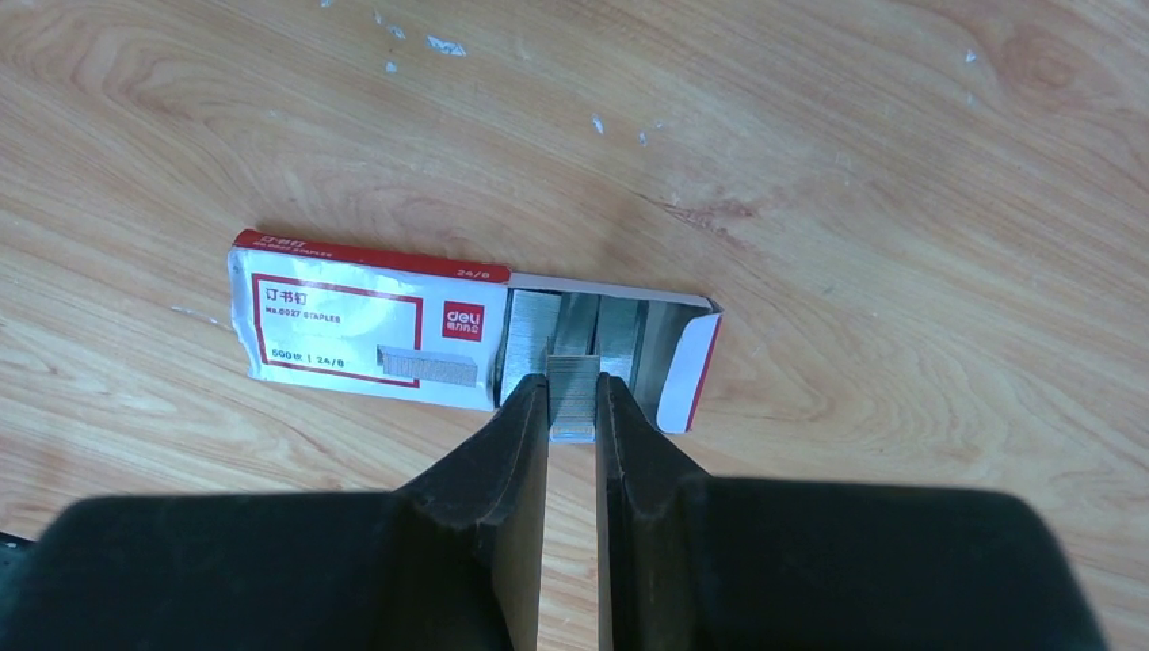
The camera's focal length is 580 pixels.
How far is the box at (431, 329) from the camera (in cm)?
14.7
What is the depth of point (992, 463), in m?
0.176
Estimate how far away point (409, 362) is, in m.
0.151
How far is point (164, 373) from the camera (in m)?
0.171
